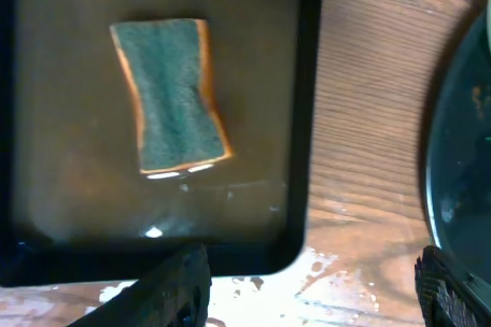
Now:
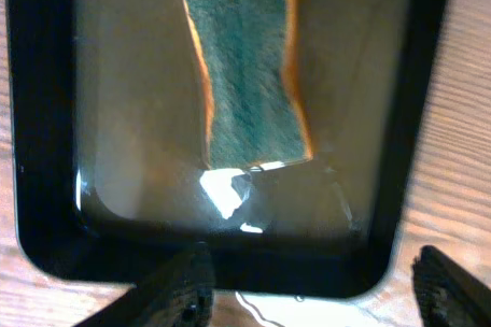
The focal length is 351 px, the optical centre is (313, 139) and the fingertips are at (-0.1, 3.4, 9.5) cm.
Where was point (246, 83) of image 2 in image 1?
[170, 97]
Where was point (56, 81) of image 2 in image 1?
out of view
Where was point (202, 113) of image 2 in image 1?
[134, 125]
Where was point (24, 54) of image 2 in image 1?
out of view
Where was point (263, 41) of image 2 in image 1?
[182, 64]
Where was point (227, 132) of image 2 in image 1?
[156, 139]
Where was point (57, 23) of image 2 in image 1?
out of view
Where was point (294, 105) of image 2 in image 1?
[211, 113]
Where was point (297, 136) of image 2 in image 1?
[216, 137]
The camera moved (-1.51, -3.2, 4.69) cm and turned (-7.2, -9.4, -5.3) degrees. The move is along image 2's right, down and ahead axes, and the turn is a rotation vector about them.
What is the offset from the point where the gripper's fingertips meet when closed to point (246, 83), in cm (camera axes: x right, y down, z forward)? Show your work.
In image 1: (170, 97)
Lens distortion: small
With the camera's turn undone = (170, 97) rotated by (7.2, 9.4, 5.3) degrees = (237, 44)
Shift in y = 44 − 83 = -39 px
Pixels from centre = 44 − 139 = -95 px
Depth = (focal length × move down − pixels from centre × move ahead) ÷ shift = (351 × (-3.2) − (-95) × 4.69) ÷ (-39) = (-1123.2 − (-445.55)) ÷ (-39) = -677.65 ÷ (-39) = 17.4 cm
Right of the camera = (x − centre x) × depth ÷ focal length = (246 − 313) × 17.4 ÷ 351 = -3.3 cm
Down from the camera = (y − centre y) × depth ÷ focal length = (83 − 139) × 17.4 ÷ 351 = -2.8 cm
From the fingertips = (right, down, depth) − fingertips = (-3.3, -2.8, 17.4) − (-0.1, 3.4, 9.5) = (-3.2, -6.2, 7.9) cm
Would the fingertips close on that exact spot? no
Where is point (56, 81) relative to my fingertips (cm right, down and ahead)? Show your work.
In image 1: out of view, so can't triangulate
Depth ≈ 17.5 cm
Right of the camera ≈ -13.0 cm
Down from the camera ≈ -3.0 cm
From the fingertips = (right, down, depth) − fingertips = (-13.0, -3.0, 17.5) − (-0.1, 3.4, 9.5) = (-12.9, -6.4, 8.0) cm
Would the fingertips close on that exact spot? no
